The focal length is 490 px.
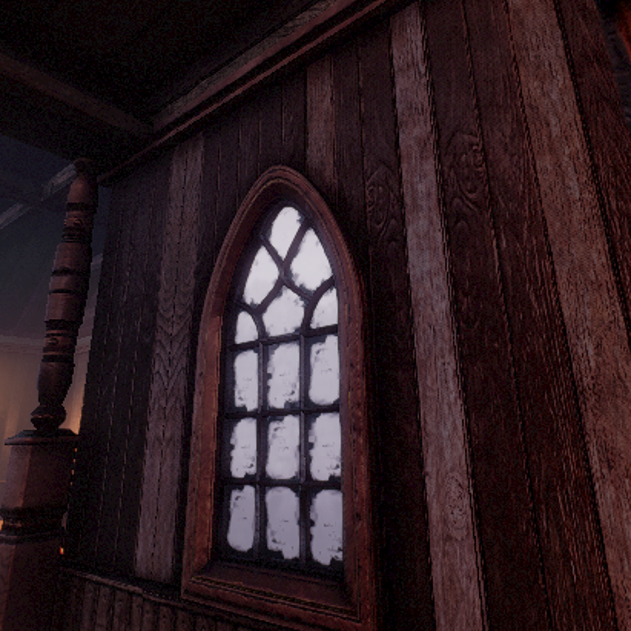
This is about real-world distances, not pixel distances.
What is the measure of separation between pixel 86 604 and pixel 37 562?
39 centimetres

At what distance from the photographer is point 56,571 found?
11.1 feet

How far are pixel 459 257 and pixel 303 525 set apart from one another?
1.40 metres

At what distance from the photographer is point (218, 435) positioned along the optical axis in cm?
281

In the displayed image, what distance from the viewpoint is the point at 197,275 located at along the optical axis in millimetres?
3260

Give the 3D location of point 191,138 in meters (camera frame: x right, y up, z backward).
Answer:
(-0.93, 1.33, -3.63)

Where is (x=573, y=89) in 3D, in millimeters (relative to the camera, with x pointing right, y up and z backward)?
(1015, 889, -1783)

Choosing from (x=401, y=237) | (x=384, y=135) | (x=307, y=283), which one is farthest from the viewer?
(x=307, y=283)

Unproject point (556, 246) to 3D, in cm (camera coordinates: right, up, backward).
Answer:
(90, 26, -175)

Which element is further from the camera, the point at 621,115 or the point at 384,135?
the point at 384,135

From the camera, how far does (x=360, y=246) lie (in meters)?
2.38

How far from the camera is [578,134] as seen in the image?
175 centimetres

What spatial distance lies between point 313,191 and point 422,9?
1089 millimetres

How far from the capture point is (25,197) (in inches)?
333

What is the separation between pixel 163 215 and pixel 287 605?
104 inches

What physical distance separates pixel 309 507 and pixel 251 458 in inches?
101

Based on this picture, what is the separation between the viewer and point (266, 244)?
286 cm

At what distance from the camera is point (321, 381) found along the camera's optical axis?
5.81 metres

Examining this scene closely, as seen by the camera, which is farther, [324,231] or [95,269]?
[95,269]

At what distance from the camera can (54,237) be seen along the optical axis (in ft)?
39.0

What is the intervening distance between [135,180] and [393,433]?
313cm

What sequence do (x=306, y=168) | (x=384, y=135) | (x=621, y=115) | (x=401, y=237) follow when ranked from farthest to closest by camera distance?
1. (x=306, y=168)
2. (x=384, y=135)
3. (x=401, y=237)
4. (x=621, y=115)

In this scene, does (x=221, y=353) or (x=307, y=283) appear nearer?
(x=221, y=353)
